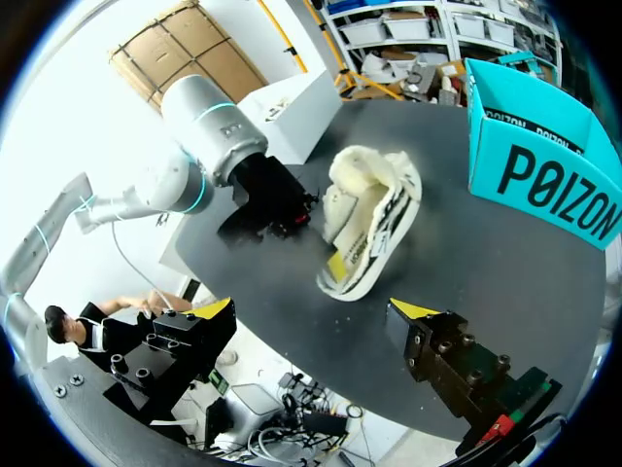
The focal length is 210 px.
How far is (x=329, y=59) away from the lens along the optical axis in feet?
5.528

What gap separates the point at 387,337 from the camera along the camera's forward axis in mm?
240

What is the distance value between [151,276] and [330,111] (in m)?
1.660

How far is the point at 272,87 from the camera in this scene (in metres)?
0.600

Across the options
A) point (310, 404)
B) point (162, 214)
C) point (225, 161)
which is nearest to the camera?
point (225, 161)

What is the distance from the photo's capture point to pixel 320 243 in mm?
251

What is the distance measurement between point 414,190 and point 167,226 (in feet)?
4.523

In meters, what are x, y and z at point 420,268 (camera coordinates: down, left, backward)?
(0.053, -0.156, -0.266)

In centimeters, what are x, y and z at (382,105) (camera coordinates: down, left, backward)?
(-36.5, -20.3, -49.1)

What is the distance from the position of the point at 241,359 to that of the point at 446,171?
141.6 cm

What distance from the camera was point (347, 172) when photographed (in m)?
0.259

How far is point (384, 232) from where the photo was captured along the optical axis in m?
0.256

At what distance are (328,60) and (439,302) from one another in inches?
96.51

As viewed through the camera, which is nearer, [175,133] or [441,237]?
[175,133]

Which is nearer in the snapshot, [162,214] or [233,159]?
[233,159]

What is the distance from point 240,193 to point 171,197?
11.4 centimetres

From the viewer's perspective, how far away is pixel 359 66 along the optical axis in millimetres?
1926

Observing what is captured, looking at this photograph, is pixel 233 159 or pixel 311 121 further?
pixel 311 121

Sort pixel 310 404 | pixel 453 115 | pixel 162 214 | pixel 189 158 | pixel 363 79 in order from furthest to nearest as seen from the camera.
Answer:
pixel 363 79 → pixel 162 214 → pixel 310 404 → pixel 453 115 → pixel 189 158

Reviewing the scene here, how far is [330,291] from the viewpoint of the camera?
0.263m

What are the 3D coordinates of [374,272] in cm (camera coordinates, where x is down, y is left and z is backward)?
(5.5, -8.3, -26.2)

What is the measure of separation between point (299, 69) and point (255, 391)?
252.9 centimetres

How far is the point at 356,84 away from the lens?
1971 mm
